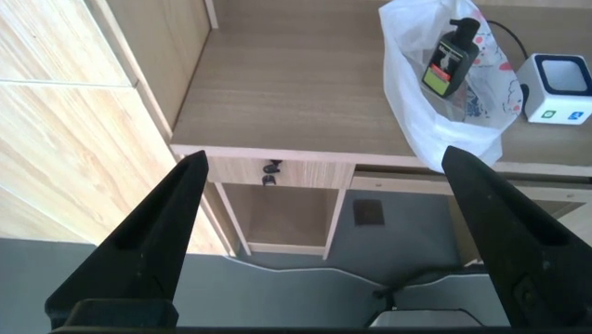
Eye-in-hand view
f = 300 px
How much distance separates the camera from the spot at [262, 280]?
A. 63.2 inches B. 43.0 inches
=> B
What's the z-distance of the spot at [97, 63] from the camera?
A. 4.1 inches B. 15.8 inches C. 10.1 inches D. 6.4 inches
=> B
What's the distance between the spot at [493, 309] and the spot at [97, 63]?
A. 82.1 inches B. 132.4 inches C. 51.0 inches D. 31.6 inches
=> C
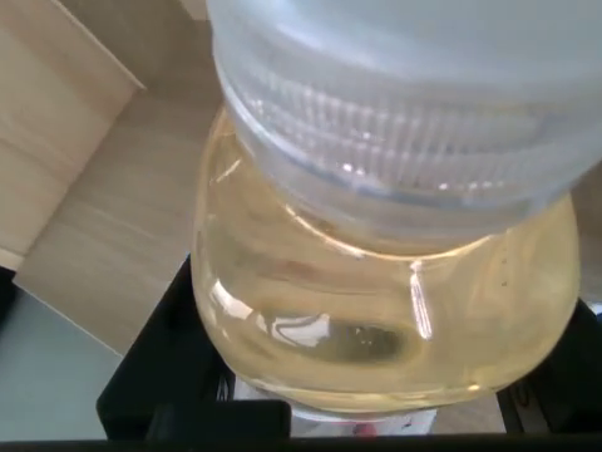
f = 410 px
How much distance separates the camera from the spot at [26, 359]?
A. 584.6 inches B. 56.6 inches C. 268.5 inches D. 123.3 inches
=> B
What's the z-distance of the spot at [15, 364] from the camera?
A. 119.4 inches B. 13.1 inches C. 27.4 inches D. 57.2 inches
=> D
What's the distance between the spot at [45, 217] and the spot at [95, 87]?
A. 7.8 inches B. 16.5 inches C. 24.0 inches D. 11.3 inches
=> A
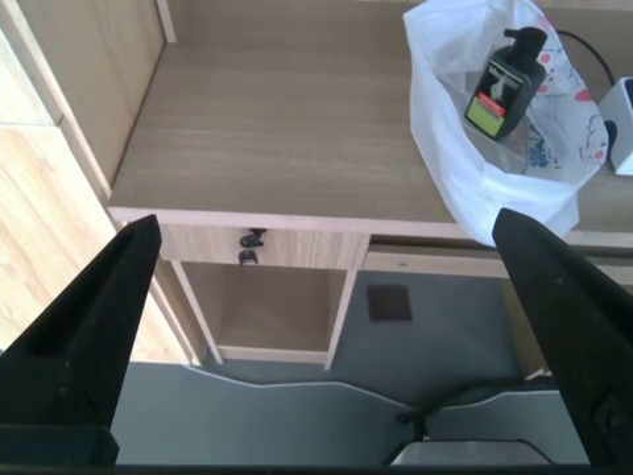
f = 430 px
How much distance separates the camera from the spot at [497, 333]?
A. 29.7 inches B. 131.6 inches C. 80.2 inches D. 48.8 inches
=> D
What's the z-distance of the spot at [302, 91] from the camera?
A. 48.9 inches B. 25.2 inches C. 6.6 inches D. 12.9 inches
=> B
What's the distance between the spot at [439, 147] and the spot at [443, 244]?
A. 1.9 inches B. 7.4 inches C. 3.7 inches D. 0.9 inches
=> B
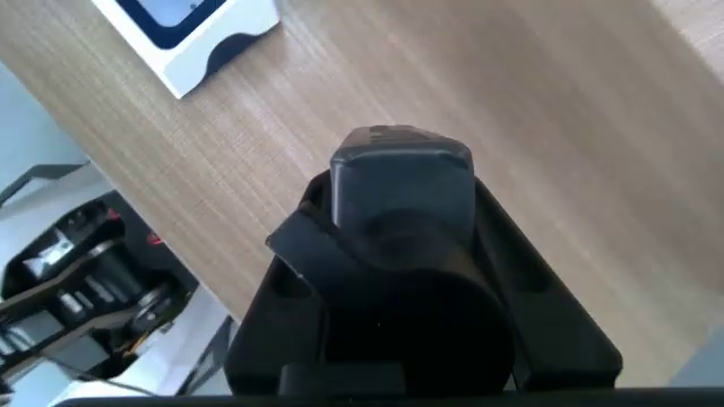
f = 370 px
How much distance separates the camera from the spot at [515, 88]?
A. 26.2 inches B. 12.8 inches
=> B
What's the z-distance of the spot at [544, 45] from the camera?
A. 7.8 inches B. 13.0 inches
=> B
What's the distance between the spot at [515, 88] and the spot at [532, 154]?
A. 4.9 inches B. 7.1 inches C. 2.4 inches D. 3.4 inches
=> C
